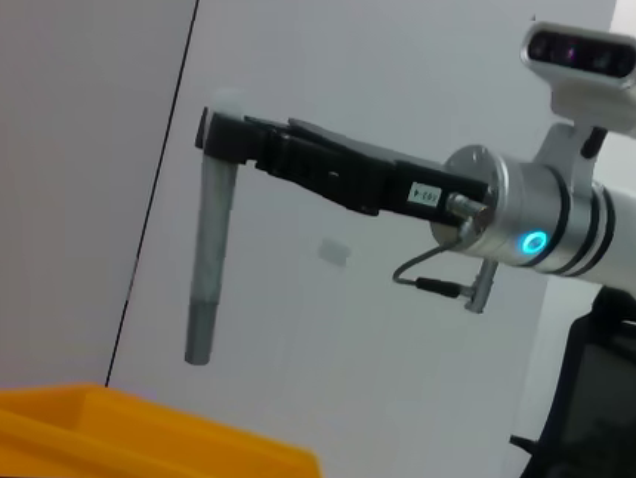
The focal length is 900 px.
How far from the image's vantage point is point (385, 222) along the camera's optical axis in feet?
2.836

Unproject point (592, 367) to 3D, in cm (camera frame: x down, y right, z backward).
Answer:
(33.8, 72.0, -234.5)

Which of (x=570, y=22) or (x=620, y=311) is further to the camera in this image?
(x=620, y=311)

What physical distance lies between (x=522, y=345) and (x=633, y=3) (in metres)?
1.893

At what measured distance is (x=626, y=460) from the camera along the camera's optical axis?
7.298 ft

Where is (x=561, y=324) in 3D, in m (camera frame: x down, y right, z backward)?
(0.248, 0.702, -2.582)

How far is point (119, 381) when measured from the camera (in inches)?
36.10

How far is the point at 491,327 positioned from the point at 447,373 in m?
0.060

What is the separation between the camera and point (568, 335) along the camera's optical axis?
95.19 inches

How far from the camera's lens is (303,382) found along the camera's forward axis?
87.3cm

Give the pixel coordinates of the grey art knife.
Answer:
(209, 268)

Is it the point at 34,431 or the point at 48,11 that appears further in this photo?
the point at 48,11

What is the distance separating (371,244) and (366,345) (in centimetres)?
9.7

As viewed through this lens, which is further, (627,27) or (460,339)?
(627,27)

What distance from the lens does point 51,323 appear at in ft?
2.537

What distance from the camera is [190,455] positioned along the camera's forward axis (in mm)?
610

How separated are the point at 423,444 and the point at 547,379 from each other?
1.826m

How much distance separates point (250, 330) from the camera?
2.916 ft
